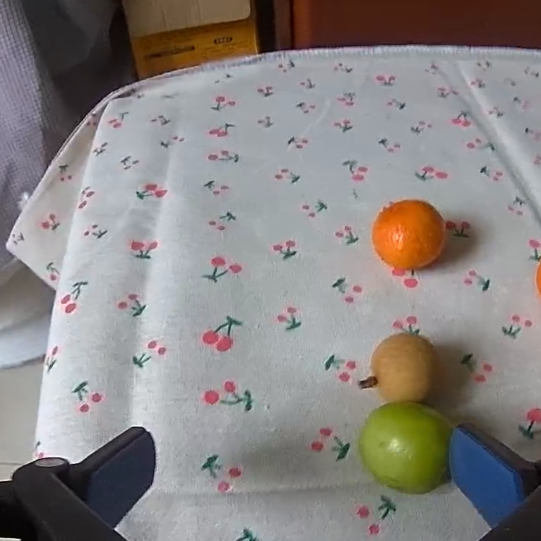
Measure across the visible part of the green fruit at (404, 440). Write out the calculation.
Real size ≈ 2.8 cm
Endpoints: (398, 489), (409, 401)
Apparent size = √((409 − 398)² + (489 − 401)²) = 89 px
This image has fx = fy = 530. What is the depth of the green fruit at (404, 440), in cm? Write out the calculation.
Depth = focal length × real size / apparent size = 530 × 2.8 / 89 = 16.7 cm
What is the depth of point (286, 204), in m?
0.267
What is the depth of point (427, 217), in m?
0.223
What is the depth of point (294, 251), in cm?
24.4
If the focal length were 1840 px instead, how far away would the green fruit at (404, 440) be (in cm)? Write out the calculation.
Depth = focal length × real size / apparent size = 1840 × 2.8 / 89 = 57.9 cm
